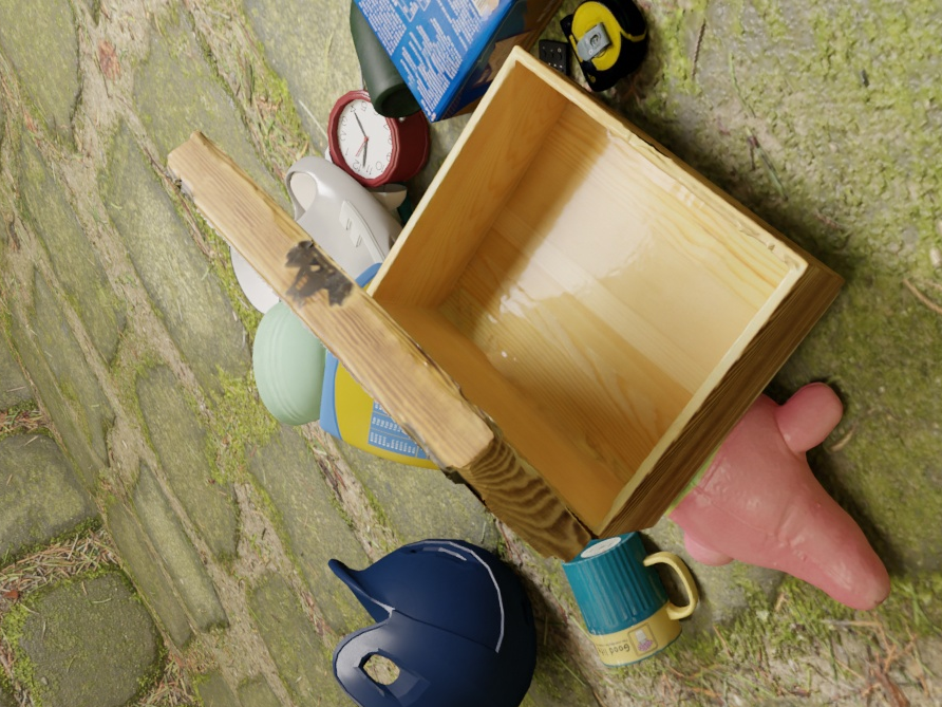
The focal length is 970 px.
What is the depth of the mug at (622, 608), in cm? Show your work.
Edge pixels: (613, 537), (658, 653)
True span ≈ 11.7 cm
Apparent span = √((658 − 613)² + (653 − 537)²) = 124 px
Depth = focal length × true span / apparent span = 970 × 11.7 / 124 = 91.5 cm
